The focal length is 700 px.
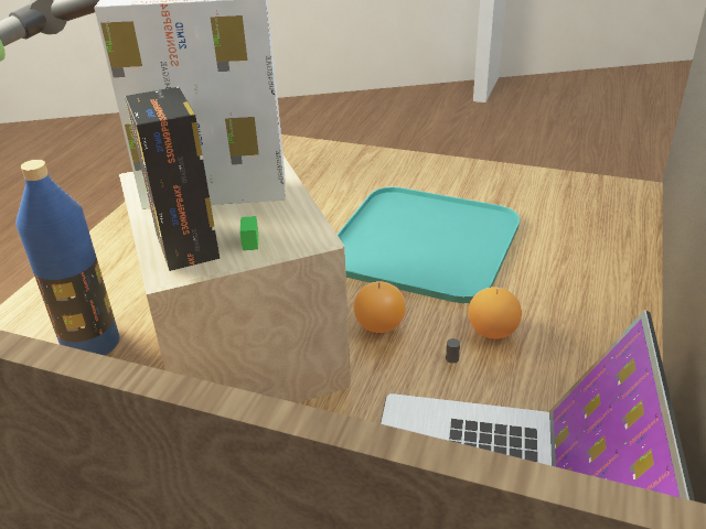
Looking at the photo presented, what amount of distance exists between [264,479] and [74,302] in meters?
0.73

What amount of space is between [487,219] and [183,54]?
28.01 inches

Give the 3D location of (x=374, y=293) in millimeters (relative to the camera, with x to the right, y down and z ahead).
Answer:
(33, 44, 1066)

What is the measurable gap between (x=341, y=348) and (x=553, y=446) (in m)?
0.30

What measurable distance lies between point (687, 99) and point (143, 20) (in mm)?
978

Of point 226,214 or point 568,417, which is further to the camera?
point 226,214

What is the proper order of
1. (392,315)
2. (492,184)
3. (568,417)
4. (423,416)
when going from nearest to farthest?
(568,417) → (423,416) → (392,315) → (492,184)

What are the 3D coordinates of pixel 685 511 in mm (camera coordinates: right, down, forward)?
(142, 106, 301)

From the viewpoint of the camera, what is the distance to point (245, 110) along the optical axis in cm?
89.2

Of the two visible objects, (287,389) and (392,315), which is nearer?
(287,389)

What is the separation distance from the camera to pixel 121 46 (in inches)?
32.87

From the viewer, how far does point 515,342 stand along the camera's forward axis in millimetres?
1075

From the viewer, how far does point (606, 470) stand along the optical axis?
75.0 cm

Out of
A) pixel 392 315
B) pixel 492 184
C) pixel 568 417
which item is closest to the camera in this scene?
pixel 568 417

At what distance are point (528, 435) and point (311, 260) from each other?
36.1cm

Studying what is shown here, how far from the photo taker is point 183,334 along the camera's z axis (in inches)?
33.56

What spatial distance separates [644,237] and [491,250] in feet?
0.95

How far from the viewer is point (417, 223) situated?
1.36 meters

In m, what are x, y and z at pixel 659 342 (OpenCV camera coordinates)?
(0.463, 0.118, 1.065)

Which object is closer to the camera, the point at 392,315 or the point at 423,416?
the point at 423,416

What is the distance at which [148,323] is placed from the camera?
114.0 centimetres

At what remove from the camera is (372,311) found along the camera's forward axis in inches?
41.65

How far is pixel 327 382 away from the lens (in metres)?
0.99
